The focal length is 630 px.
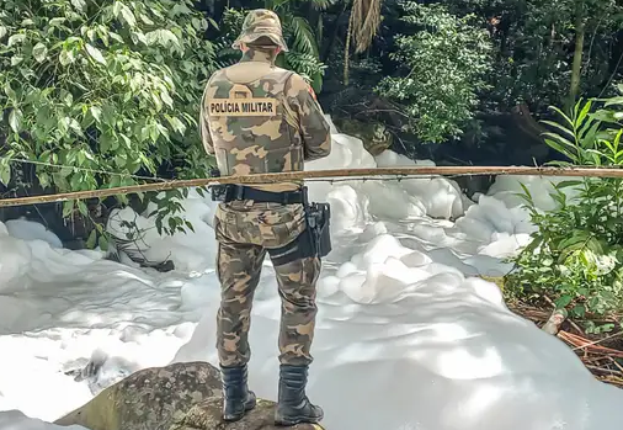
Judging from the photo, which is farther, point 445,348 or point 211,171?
point 211,171

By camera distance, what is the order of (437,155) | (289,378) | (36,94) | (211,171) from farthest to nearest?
(437,155)
(211,171)
(36,94)
(289,378)

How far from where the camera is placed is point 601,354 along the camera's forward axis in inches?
138

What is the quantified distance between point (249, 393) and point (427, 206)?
7633mm

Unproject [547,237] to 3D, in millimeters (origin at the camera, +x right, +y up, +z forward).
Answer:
(1634, -153, 4411)

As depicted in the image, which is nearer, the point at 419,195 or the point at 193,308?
the point at 193,308

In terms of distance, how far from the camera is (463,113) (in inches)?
360

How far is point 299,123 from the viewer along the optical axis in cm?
247

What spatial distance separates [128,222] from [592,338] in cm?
498

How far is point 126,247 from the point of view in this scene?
7.15 m

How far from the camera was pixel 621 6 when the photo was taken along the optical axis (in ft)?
30.2

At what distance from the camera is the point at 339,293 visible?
5010 mm

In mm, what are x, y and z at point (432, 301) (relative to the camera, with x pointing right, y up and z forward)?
(781, -556, 4086)

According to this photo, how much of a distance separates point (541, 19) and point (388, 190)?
3.62m

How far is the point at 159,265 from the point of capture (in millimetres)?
7004

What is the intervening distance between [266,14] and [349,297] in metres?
2.84

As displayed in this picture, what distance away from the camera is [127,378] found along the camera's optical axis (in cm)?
324

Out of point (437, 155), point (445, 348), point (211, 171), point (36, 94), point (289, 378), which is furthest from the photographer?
point (437, 155)

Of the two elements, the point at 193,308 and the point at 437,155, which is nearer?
the point at 193,308

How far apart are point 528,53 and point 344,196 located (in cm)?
446

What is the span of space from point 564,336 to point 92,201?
200 inches

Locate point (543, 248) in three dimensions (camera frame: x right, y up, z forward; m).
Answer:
(1.63, -0.23, 4.47)

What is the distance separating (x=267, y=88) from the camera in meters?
2.42
